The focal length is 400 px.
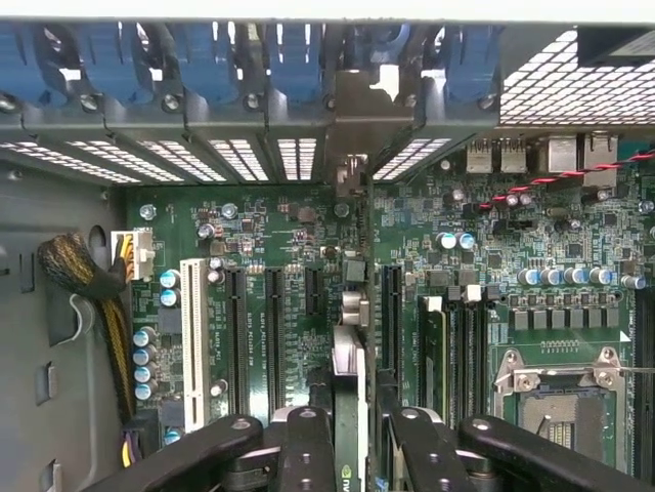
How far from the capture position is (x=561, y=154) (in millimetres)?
190

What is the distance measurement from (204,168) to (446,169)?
12.4cm

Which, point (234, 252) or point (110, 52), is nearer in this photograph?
point (110, 52)

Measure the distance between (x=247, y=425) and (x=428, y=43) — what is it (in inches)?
4.01

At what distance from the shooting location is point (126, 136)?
0.365 feet

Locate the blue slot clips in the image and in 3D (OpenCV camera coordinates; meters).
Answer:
(297,60), at (-0.006, -0.042, 0.089)

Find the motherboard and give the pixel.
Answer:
(277, 256)

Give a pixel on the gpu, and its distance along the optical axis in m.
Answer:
(349, 410), 0.127 m

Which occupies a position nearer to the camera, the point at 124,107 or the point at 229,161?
the point at 124,107

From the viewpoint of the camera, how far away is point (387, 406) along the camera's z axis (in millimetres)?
111

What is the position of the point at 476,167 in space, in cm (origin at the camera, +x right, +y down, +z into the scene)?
(7.5, -4.2, 20.0)

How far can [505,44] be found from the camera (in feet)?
0.313

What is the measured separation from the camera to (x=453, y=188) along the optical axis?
8.48 inches

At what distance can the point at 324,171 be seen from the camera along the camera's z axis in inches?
6.89

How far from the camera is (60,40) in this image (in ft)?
0.303

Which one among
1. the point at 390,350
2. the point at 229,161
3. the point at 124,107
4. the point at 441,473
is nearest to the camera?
the point at 441,473

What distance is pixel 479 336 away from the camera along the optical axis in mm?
213

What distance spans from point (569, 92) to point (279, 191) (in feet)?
0.436

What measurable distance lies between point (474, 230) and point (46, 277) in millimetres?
199

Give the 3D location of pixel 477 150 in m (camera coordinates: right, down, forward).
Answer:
(0.075, -0.050, 0.200)
